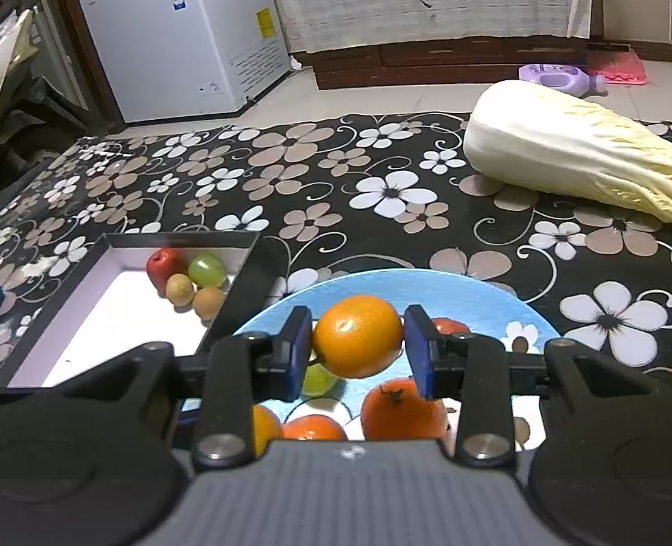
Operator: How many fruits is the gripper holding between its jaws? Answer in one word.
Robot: One
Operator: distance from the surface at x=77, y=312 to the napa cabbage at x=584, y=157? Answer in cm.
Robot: About 43.3 centimetres.
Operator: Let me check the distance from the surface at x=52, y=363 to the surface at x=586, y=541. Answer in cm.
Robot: About 39.1 centimetres.
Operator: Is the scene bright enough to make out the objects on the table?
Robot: Yes, it's well lit
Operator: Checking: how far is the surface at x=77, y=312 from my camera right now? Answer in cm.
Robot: About 35.3 centimetres.
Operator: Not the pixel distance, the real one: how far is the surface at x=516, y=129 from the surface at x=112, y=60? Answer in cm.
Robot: About 228.1 centimetres.
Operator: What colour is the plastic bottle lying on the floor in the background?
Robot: Light purple
